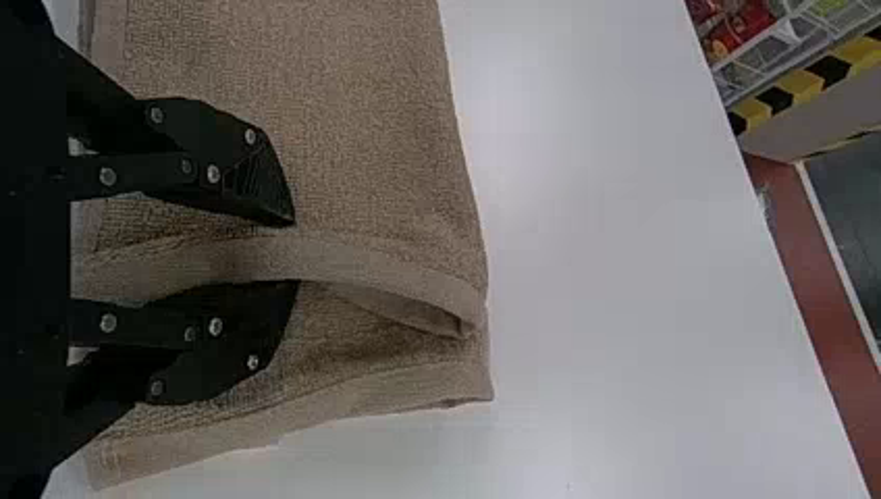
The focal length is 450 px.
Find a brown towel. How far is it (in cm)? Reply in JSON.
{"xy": [325, 67], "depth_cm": 23.9}
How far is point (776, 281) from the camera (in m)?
0.399
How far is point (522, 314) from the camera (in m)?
0.256
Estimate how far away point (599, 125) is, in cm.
35.3
